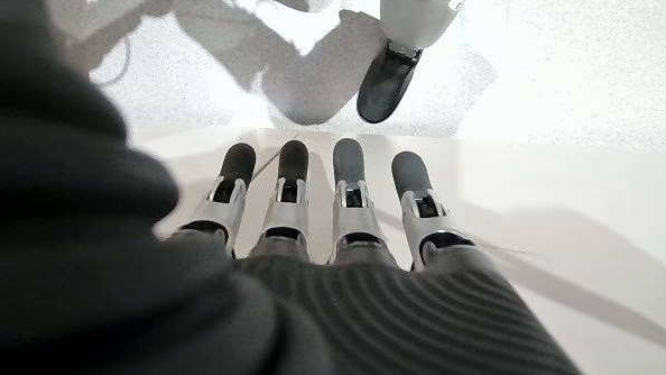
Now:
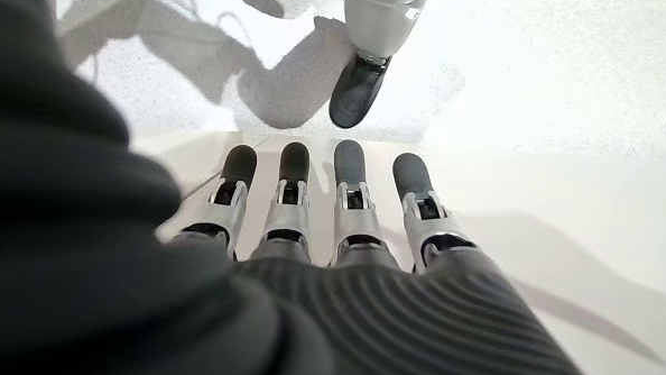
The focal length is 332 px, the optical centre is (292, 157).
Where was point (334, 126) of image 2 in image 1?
[362, 121]
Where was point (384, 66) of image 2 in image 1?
[415, 59]
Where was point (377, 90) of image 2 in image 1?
[407, 83]
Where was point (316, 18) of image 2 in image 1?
[342, 11]
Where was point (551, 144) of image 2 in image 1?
[592, 137]
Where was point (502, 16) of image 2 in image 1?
[540, 3]
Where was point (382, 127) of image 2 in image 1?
[412, 121]
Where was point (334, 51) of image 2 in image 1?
[362, 44]
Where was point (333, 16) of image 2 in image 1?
[360, 9]
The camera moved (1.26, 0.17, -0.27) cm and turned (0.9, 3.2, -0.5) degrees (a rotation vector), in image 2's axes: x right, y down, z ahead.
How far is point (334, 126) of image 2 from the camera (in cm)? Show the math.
In image 1: (362, 121)
Lens distortion: small
With the camera's turn undone = (362, 121) rotated by (-0.9, -3.2, 0.5) degrees = (343, 127)
Disparity in x = 343 - 334 = 9 px, too small to triangulate
Estimated depth ≈ 50.0 cm
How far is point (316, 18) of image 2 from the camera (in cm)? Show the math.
In image 1: (342, 11)
Lens distortion: small
With the camera's turn undone = (342, 11) rotated by (-0.9, -3.2, 0.5) degrees = (324, 19)
Disparity in x = 324 - 316 = 8 px, too small to triangulate
Estimated depth ≈ 48.4 cm
